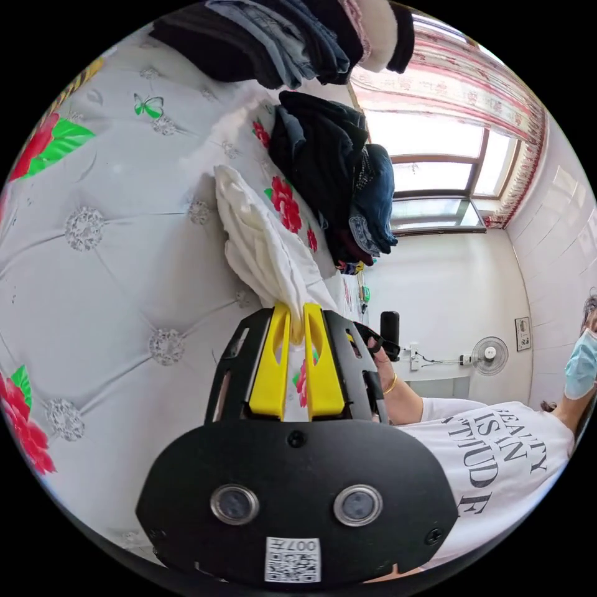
The spot at pixel (416, 281) sits 7.2 feet from the camera.
Weighing the spot at pixel (170, 202) against the spot at pixel (376, 177) for camera distance, the nearer is the spot at pixel (170, 202).
Relative to the camera, the spot at pixel (413, 332) sits at a depth of 6.8 feet.
The distance from the spot at pixel (303, 165) to the spot at pixel (421, 198) is 8.9 feet.
Measured from the camera, the spot at pixel (444, 249) is 6.6 feet away.
